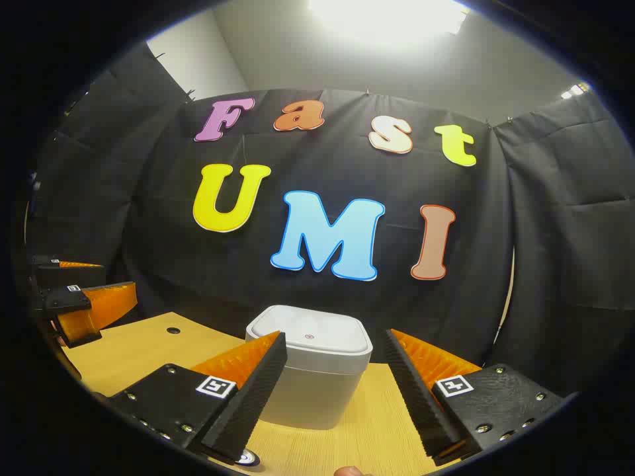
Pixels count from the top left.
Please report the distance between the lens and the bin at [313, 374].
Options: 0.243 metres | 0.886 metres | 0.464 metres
0.243 metres
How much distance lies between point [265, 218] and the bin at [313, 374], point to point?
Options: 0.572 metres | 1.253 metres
0.572 metres
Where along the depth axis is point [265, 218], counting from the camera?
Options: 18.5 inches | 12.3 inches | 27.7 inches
27.7 inches
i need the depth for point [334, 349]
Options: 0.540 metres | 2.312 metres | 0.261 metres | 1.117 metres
0.261 metres
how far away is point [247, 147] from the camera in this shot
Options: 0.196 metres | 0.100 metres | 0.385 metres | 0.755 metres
0.755 metres
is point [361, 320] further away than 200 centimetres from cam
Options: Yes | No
No
